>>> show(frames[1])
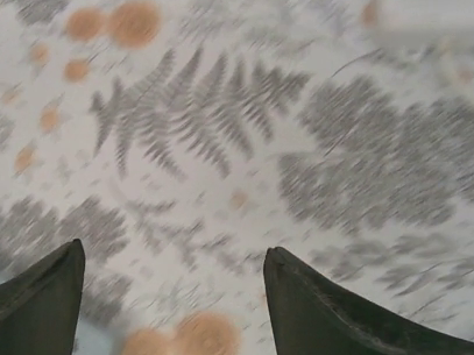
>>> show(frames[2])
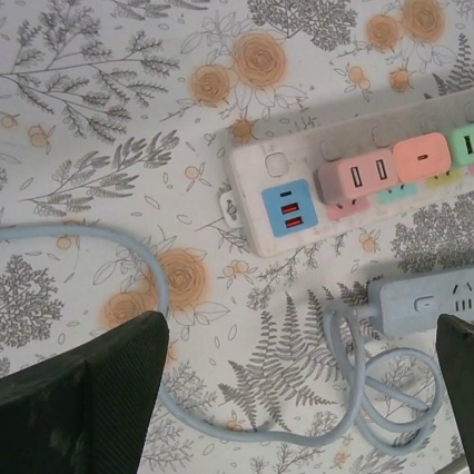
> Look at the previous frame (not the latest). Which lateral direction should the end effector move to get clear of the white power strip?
left
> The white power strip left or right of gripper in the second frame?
right
